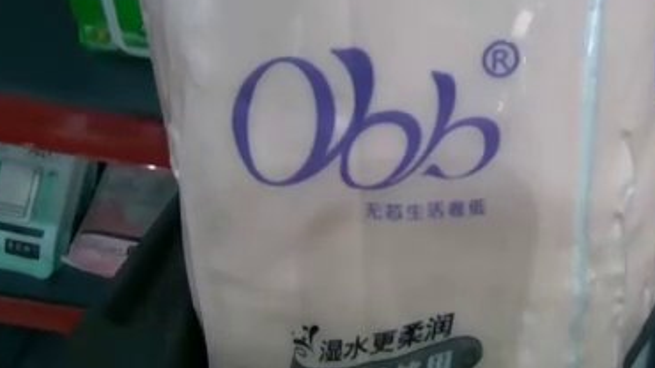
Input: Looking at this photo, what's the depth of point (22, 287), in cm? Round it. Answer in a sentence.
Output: The distance from the camera to point (22, 287) is 77 cm.
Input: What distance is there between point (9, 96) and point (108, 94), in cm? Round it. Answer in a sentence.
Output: In the real scene, point (9, 96) and point (108, 94) are separated by 7 cm, point to point.
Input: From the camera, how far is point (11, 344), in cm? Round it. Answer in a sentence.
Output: From the lens, point (11, 344) is about 107 cm away.
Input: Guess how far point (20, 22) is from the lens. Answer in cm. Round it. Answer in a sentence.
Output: In this image, the depth of point (20, 22) is roughly 48 cm.
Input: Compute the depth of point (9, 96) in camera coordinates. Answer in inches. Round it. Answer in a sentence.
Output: Measured from the camera, point (9, 96) is 17 in away.
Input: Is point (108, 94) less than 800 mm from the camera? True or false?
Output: true
